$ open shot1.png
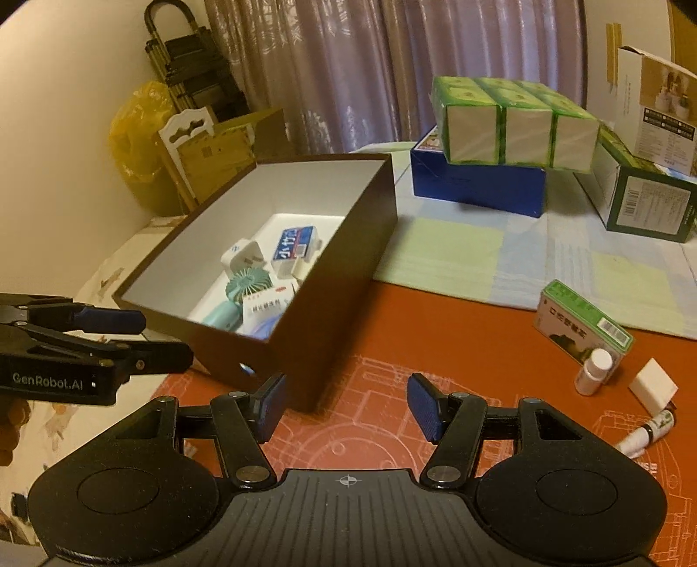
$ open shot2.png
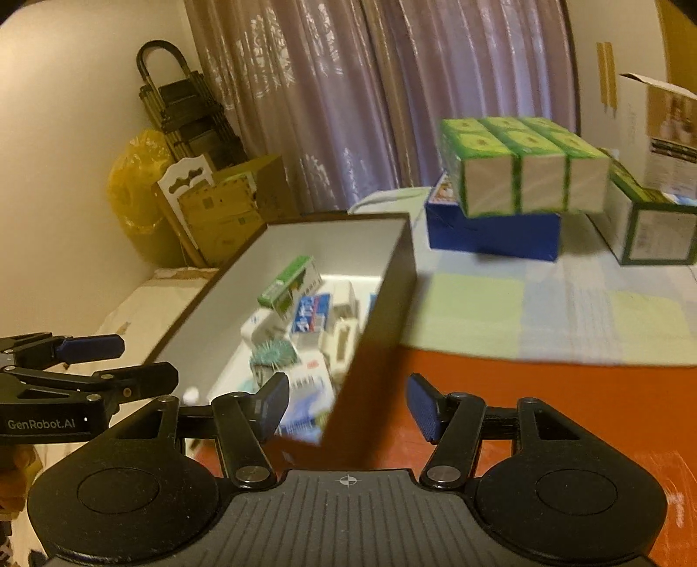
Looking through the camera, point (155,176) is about 1175 millimetres away.
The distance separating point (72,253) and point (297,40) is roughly 1473 millimetres.
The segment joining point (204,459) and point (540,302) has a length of 483 millimetres.
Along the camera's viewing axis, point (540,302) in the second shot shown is 408 millimetres out.
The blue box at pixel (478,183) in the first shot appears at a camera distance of 478 millimetres.
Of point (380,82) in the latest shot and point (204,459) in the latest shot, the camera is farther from point (380,82) in the latest shot.
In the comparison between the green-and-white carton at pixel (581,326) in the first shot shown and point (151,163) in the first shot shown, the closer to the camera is the green-and-white carton at pixel (581,326) in the first shot shown.
